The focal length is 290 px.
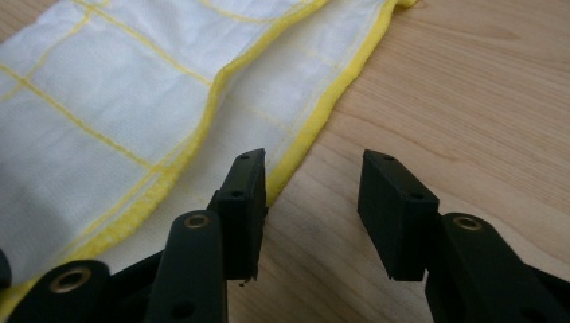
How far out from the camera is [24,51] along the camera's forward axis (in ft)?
0.508

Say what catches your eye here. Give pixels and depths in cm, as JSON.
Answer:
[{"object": "cloth", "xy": [136, 88], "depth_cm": 14.1}]

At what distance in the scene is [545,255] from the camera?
104 millimetres

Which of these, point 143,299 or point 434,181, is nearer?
point 143,299

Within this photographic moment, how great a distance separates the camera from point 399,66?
0.488 feet

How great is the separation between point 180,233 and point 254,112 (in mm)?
79

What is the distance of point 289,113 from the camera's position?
5.25 inches

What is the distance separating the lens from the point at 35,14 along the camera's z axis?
17.1cm

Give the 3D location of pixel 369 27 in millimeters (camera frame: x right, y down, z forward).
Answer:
(46, -72, 158)

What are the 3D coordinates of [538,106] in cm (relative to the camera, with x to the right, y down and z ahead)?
(11.9, -2.5, 13.6)

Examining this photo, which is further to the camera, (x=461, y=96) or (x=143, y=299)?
(x=461, y=96)

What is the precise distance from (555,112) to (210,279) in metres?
0.167

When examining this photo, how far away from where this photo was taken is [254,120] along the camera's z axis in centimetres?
13.1

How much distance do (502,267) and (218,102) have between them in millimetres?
118

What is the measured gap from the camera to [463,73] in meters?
0.146

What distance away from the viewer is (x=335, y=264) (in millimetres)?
103

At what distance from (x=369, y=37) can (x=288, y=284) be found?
0.127m

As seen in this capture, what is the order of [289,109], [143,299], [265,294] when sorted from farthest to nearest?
[289,109]
[265,294]
[143,299]
